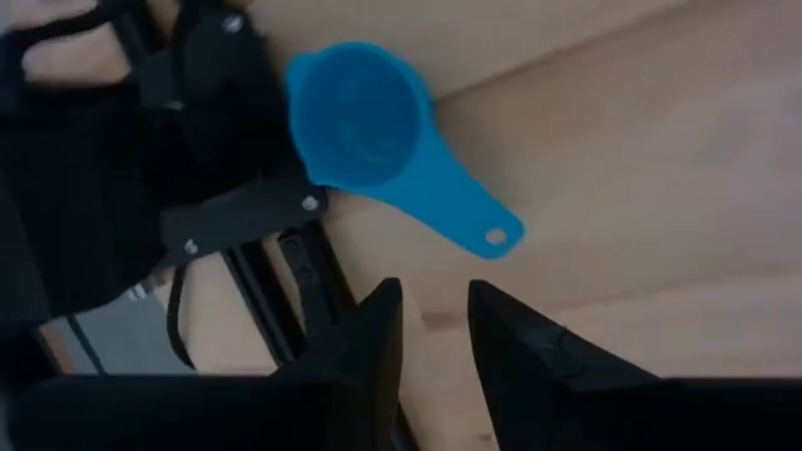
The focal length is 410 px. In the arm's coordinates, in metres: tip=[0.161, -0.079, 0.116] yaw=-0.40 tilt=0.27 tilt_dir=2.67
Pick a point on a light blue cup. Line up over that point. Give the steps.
Light blue cup: at (365, 119)
Spot straight below the gripper: (479, 203)
Offset right in the image ≈ -0.062 m
Offset up in the image ≈ 0.040 m
Image right, in the arm's axes = (cos(yaw), sin(yaw)) = (cos(-0.40), sin(-0.40)) = (0.921, -0.389)
Image up, in the arm's axes = (-sin(yaw), cos(yaw)) = (0.389, 0.921)
Move = offset right × image right + offset up × image up = -0.062 × (0.921, -0.389) + 0.040 × (0.389, 0.921) = (-0.042, 0.061) m
Target = tip + move = (0.161, -0.079) + (-0.042, 0.061) = (0.119, -0.018) m
Distance to move = √((-0.042)² + 0.061²) = 0.074 m
Lined up already (within 0.02 m)? 0.074 ≥ 0.02, so no
